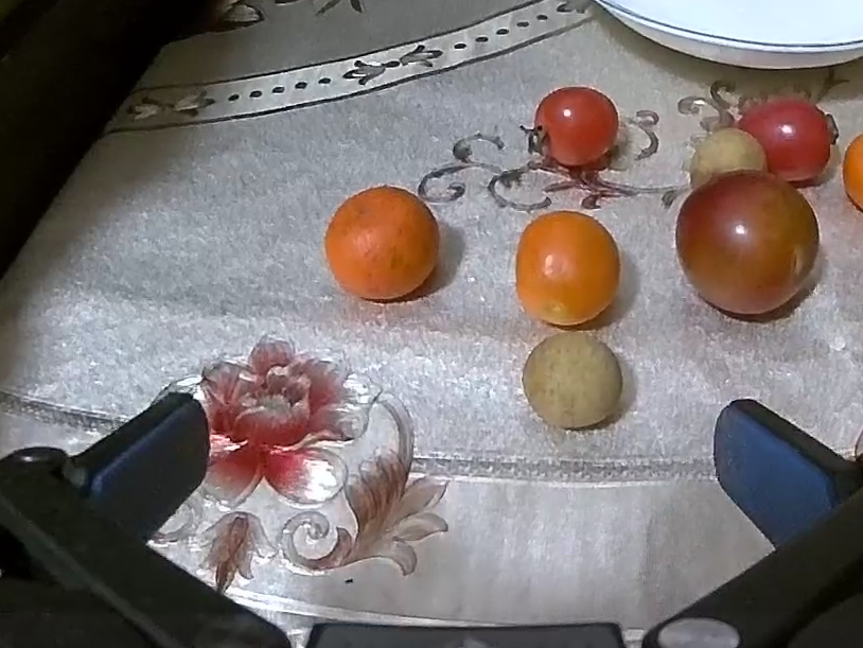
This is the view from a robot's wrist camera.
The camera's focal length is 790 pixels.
**Question:** A curtain drawn sideways across the camera's view hides the orange fruit at (383, 233) sooner than the small round red tomato at (577, 123). Was it drawn from the left or right?
**Answer:** Left.

**Question:** Which sits closer to the frame's right border: the small round red tomato at (577, 123) or the orange fruit at (383, 233)?
**Answer:** The small round red tomato.

**Question:** If the photo is rotated 90 degrees clockwise, which ends up farther left: the orange fruit at (383, 233) or the small round red tomato at (577, 123)?
**Answer:** The orange fruit.

